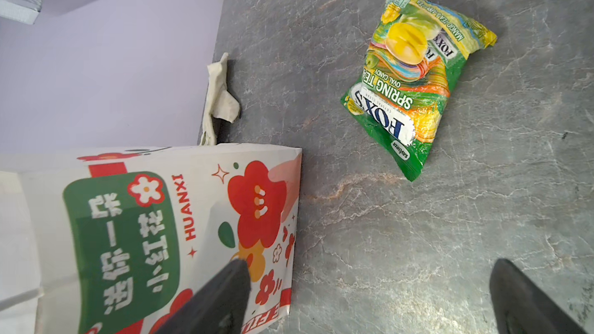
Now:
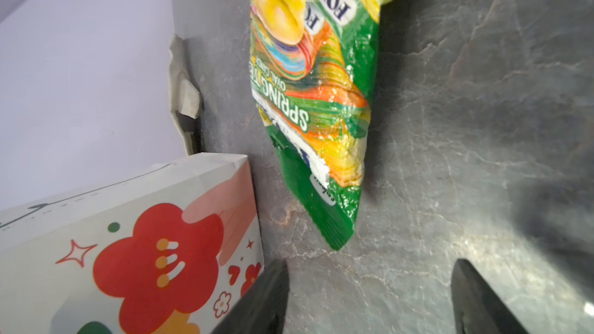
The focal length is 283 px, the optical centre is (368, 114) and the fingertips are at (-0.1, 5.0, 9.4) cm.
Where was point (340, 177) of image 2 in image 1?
[423, 136]
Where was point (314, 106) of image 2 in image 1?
[418, 95]
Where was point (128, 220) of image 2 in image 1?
[243, 164]
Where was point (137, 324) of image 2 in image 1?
[243, 238]
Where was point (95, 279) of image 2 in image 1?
[228, 195]
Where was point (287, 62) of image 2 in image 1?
[406, 72]
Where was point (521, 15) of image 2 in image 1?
[521, 69]
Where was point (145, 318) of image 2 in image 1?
[247, 236]
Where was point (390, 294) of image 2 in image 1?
[433, 218]
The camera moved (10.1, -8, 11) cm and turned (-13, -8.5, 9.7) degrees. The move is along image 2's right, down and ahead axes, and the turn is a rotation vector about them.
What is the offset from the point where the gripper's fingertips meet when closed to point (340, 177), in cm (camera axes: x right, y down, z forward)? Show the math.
Match in image 1: (423, 136)
Lens distortion: small
With the camera's turn undone = (423, 136) rotated by (13, 8.5, -9.7) degrees = (467, 57)
Shift in x = 467 − 340 = 127 px
Pixels from centre = 467 − 368 = 99 px
Depth = (focal length × move right − pixels from centre × move ahead) ÷ shift = (283 × 10.1 − 99 × 11) ÷ 127 = (2858.3 − 1089) ÷ 127 = 1769.3 ÷ 127 = 13.9 cm
Right of the camera ≈ -1.4 cm
Down from the camera ≈ 2.9 cm
From the fingertips = (right, down, depth) − fingertips = (-1.4, 2.9, 13.9) − (-0.1, 5.0, 9.4) = (-1.3, -2.1, 4.5) cm
Would closing now pinch that exact spot? no
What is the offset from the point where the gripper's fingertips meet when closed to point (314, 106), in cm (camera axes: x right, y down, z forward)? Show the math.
Match in image 1: (418, 95)
Lens distortion: small
With the camera's turn undone = (418, 95) rotated by (13, 8.5, -9.7) degrees = (456, 14)
Shift in x = 456 − 314 = 142 px
Pixels from centre = 456 − 368 = 88 px
Depth = (focal length × move right − pixels from centre × move ahead) ÷ shift = (283 × 10.1 − 88 × 11) ÷ 142 = (2858.3 − 968) ÷ 142 = 1890.3 ÷ 142 = 13.3 cm
Right of the camera = (x − centre x) × depth ÷ focal length = (314 − 368) × 13.3 ÷ 283 = -2.5 cm
Down from the camera = (y − centre y) × depth ÷ focal length = (106 − 114) × 13.3 ÷ 283 = -0.4 cm
From the fingertips = (right, down, depth) − fingertips = (-2.5, -0.4, 13.3) − (-0.1, 5.0, 9.4) = (-2.4, -5.4, 3.9) cm
Would closing now pinch that exact spot? no
